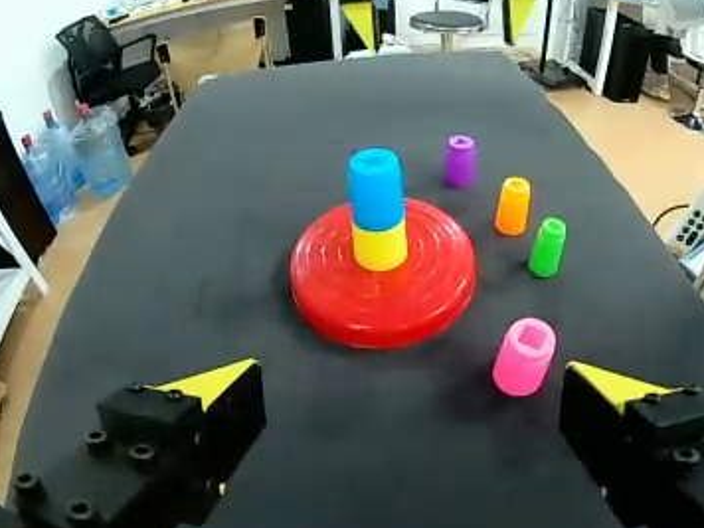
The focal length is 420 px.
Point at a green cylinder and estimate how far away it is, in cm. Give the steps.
Position in the image: (546, 252)
Endpoints: (541, 275), (555, 219)
Size in the image = √((555 − 541)² + (275 − 219)²) = 58 px
Real size ≈ 5.4 cm
Distance = focal length × real size / size in the image = 420 × 5.4 / 58 = 39.1 cm
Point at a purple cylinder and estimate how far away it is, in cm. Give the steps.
Position in the image: (459, 153)
Endpoints: (460, 135), (460, 186)
Size in the image = 186 − 135 = 51 px
Real size ≈ 6.0 cm
Distance = focal length × real size / size in the image = 420 × 6.0 / 51 = 49.4 cm
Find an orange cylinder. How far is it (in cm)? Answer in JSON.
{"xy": [517, 192], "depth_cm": 40.0}
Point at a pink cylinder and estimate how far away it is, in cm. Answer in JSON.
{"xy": [525, 354], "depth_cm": 26.1}
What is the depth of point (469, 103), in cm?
67.7
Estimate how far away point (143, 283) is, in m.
0.37
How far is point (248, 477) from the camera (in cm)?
23.6
